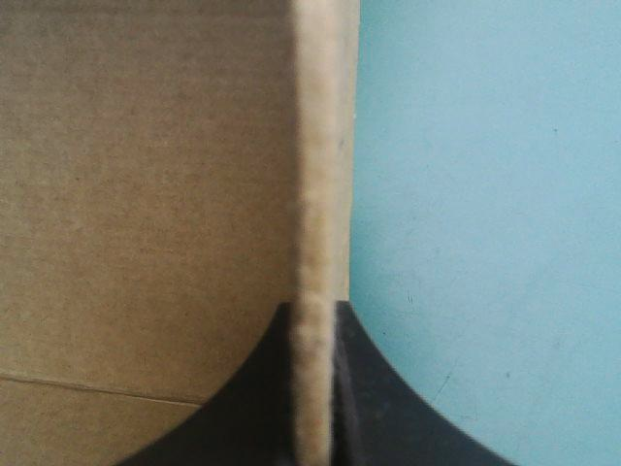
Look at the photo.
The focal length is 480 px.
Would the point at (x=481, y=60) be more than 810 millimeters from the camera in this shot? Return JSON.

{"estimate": false}

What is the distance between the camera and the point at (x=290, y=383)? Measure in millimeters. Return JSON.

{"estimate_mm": 83}

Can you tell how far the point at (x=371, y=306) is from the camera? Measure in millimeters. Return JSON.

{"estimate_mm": 334}

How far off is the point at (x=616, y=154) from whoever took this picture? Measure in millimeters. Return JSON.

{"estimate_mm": 339}

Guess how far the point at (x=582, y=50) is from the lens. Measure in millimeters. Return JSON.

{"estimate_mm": 360}

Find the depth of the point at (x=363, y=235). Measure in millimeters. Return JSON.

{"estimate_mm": 347}

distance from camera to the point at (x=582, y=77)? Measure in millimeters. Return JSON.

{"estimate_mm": 355}

